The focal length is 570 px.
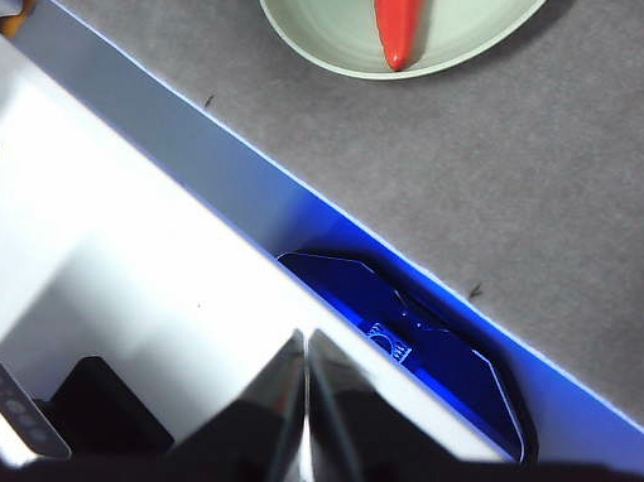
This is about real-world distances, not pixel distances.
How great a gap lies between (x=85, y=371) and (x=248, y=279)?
5.32 inches

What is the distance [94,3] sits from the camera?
0.44 metres

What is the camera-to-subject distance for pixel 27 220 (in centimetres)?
43.1

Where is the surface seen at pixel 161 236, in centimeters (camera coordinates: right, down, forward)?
(-11.0, -0.3, 38.5)

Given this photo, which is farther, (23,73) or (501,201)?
(23,73)

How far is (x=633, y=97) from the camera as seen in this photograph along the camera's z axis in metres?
0.30

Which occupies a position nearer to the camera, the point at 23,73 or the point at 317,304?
the point at 317,304

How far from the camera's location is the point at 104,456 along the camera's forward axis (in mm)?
368

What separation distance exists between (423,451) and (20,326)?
414mm

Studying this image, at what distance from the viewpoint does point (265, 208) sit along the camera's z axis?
1205mm

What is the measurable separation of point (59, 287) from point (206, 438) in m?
0.37

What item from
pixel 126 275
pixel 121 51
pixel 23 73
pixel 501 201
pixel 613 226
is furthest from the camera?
pixel 23 73

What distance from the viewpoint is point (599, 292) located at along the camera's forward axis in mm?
295

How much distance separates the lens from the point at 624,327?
0.949 feet

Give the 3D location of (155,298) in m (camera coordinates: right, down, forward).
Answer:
(-0.112, 0.039, 0.381)

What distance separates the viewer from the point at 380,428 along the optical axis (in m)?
0.09

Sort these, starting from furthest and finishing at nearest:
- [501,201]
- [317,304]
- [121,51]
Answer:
[121,51], [317,304], [501,201]

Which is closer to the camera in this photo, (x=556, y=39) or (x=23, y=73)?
(x=556, y=39)

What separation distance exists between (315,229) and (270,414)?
1.07 m

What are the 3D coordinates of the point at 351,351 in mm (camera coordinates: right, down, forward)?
(17, 64, 331)

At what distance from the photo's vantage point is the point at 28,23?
5.044 ft

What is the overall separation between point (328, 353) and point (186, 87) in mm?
323

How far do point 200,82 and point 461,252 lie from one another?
8.42 inches
